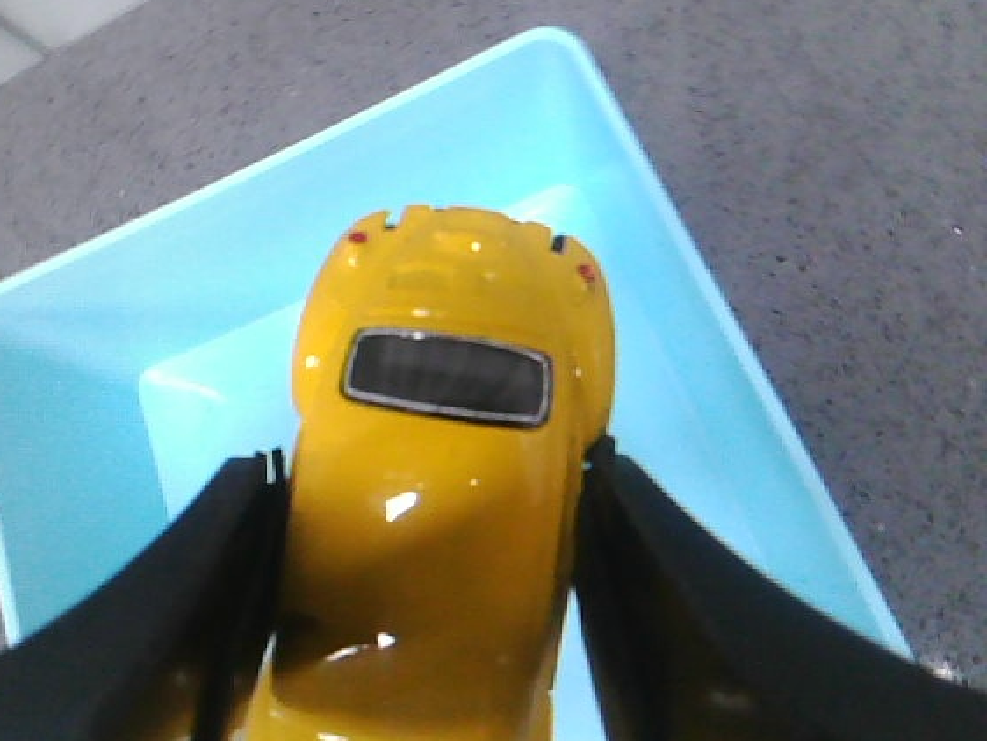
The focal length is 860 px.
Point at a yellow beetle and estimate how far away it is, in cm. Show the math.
Position in the image: (453, 353)
Edge pixels: (291, 481), (574, 517)
Apparent size = sqrt((574 - 291)^2 + (517 - 481)^2) = 285 px
Real size: about 3.6 cm
Distance from the camera = focal length * real size / apparent size = 860 * 3.6 / 285 = 10.9 cm
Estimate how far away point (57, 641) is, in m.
0.073
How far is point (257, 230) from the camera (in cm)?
31.7
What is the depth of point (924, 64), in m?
0.350
